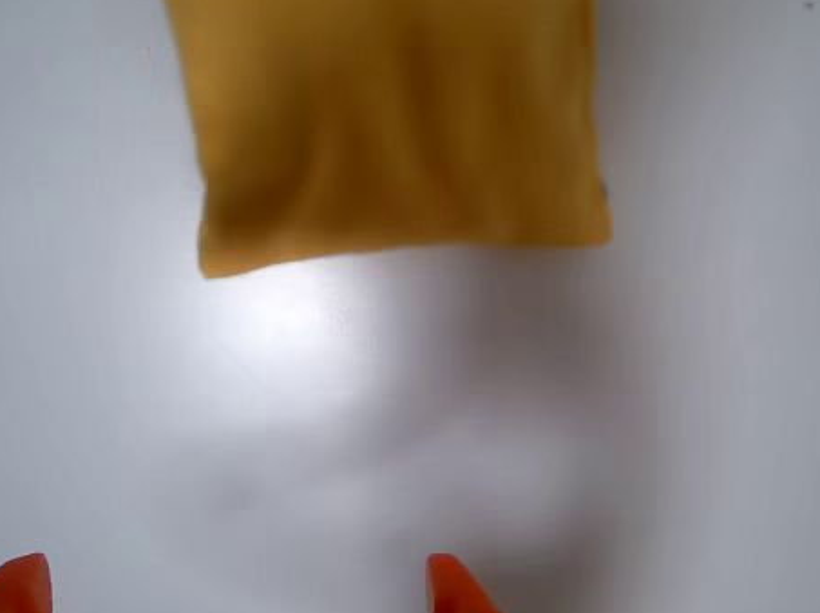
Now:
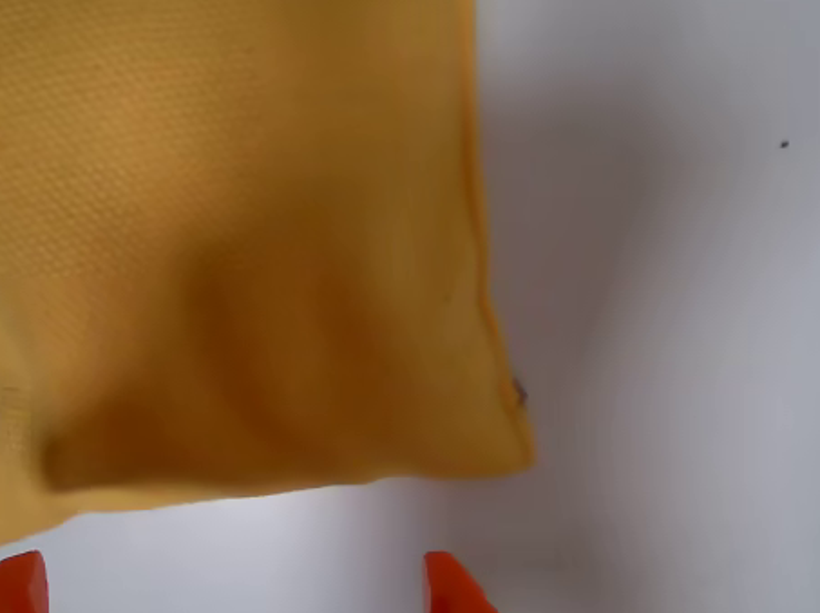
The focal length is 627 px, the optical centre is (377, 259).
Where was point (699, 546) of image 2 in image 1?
[699, 338]
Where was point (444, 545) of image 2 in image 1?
[504, 326]
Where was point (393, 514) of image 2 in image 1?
[467, 299]
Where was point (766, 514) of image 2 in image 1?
[752, 313]
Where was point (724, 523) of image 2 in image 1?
[719, 319]
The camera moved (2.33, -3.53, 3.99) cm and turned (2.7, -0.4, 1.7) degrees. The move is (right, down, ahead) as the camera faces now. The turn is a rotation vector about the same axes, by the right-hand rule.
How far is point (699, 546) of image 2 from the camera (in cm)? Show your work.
In image 1: (699, 338)
Lens distortion: small
Without the rotation = (699, 338) rotated by (-2.7, 0.4, -1.7) degrees = (709, 359)
Shift in y = 359 - 546 = -187 px
Pixels from centre = 359 - 259 = 100 px
Depth = (focal length * move down - pixels from centre * move ahead) / shift = (627 * (-3.53) - 100 * 3.99) / (-187) = (-2213.31 - 399) / (-187) = -2612.31 / (-187) = 14.0 cm
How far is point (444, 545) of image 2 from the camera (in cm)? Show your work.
In image 1: (504, 326)
Lens distortion: small
Without the rotation = (504, 326) rotated by (-2.7, 0.4, -1.7) degrees = (512, 352)
Shift in y = 352 - 545 = -193 px
Pixels from centre = 352 - 259 = 93 px
Depth = (focal length * move down - pixels from centre * move ahead) / shift = (627 * (-3.53) - 93 * 3.99) / (-193) = (-2213.31 - 371.07) / (-193) = -2584.38 / (-193) = 13.4 cm
